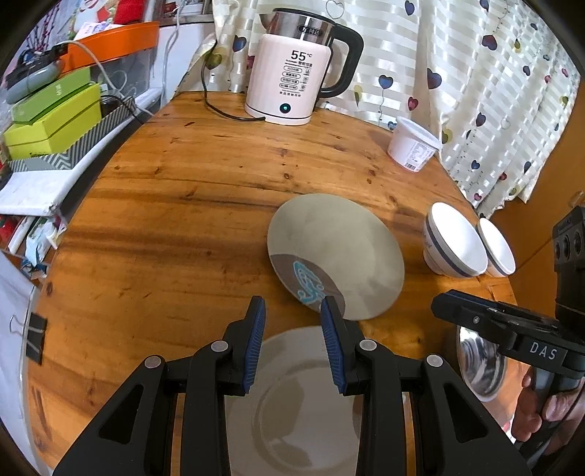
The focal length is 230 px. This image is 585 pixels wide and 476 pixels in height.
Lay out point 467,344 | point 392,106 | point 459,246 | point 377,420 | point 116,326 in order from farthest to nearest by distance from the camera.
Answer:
point 392,106 > point 459,246 > point 467,344 > point 116,326 > point 377,420

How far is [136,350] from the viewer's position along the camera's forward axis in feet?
0.442

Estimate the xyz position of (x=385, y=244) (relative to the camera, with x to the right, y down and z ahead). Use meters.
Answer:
(0.110, -0.001, 0.243)

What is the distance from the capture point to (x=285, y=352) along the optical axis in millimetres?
157

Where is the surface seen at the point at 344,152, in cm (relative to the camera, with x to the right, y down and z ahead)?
(10.0, -17.1, 38.2)

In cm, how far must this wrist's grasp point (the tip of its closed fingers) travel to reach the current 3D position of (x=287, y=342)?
4.9

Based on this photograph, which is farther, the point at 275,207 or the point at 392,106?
the point at 392,106

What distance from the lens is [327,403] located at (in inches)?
5.68

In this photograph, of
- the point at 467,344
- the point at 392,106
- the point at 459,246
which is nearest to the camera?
the point at 467,344

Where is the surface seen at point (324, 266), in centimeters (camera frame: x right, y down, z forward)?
(3.3, 2.0, 21.5)

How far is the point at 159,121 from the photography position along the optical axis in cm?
32.6

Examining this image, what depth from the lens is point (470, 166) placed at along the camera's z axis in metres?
0.718

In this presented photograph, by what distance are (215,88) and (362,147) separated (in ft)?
1.377

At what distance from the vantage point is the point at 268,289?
19.7cm

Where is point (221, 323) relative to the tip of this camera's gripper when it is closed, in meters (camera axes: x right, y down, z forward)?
(-0.056, 0.028, 0.039)

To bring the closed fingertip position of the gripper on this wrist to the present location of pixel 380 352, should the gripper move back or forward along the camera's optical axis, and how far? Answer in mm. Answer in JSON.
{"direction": "back", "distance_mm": 58}

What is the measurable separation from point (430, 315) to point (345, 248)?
0.446 feet

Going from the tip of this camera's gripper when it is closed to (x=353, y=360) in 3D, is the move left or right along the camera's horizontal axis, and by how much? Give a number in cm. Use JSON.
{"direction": "right", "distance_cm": 2.3}

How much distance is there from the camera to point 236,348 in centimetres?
7.9

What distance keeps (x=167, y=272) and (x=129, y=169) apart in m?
0.182

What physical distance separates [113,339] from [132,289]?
5.0 centimetres

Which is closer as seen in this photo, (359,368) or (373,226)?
(359,368)

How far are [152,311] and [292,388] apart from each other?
129 mm

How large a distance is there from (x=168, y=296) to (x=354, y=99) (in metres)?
0.633

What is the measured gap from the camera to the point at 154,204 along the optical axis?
218 mm

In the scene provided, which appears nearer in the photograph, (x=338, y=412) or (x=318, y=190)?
(x=338, y=412)

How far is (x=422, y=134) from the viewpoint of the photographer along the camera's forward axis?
0.365m
